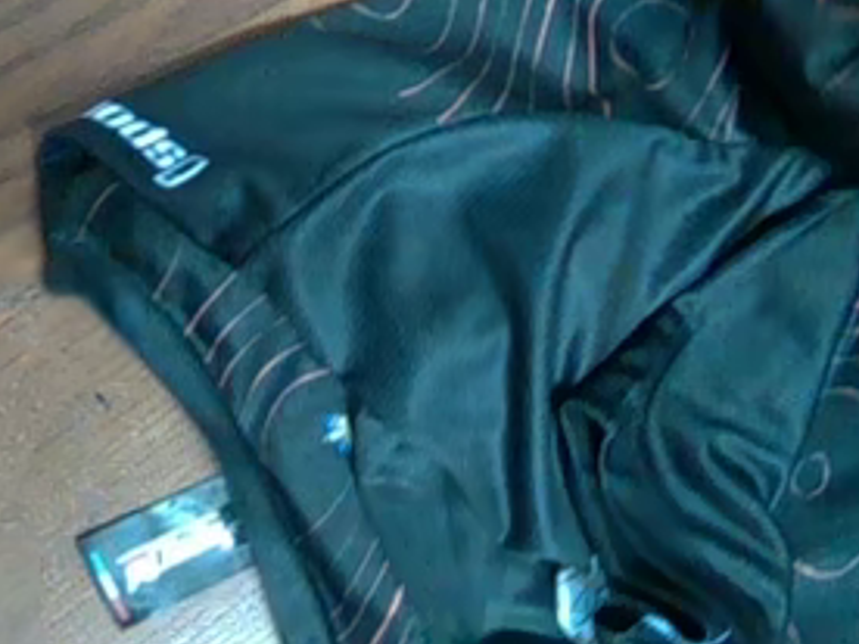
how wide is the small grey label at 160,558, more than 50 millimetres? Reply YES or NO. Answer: NO
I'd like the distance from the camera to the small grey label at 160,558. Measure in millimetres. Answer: The camera is 306 millimetres from the small grey label at 160,558.
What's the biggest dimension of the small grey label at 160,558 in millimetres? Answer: I'd guess 45 millimetres.
